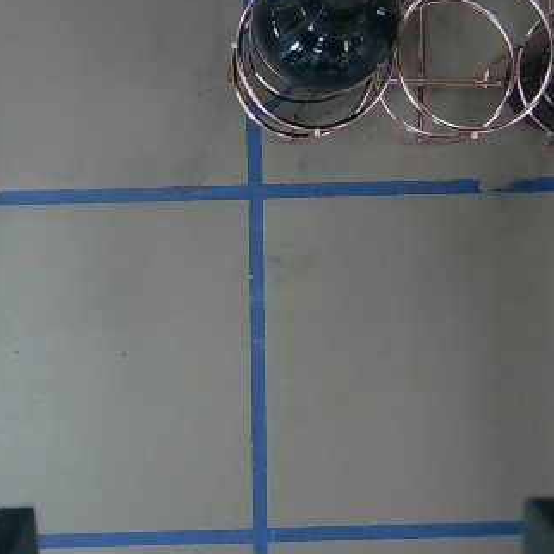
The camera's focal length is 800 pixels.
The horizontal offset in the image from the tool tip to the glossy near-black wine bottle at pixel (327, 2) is 3.5 cm right.
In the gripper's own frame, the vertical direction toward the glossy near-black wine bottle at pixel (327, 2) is up.
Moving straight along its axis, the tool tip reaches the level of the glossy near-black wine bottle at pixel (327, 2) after 19.2 cm.
